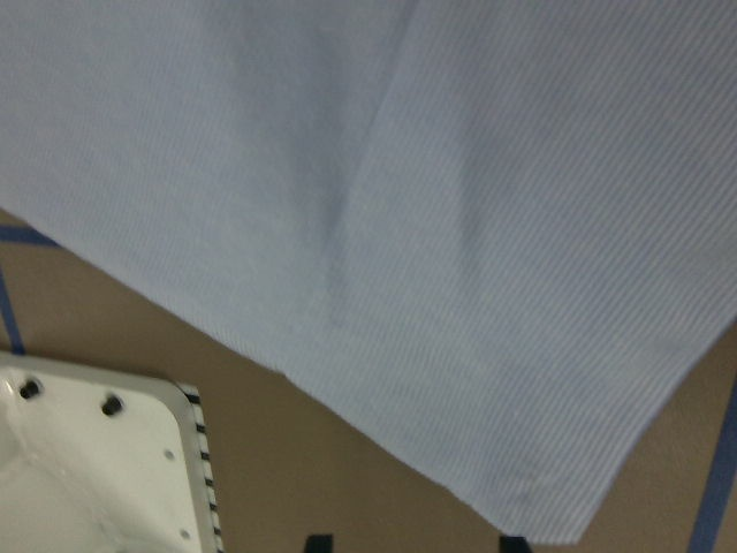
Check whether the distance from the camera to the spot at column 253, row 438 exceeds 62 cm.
no
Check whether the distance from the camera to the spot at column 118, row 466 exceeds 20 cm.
yes
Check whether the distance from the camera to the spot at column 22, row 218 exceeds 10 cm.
yes
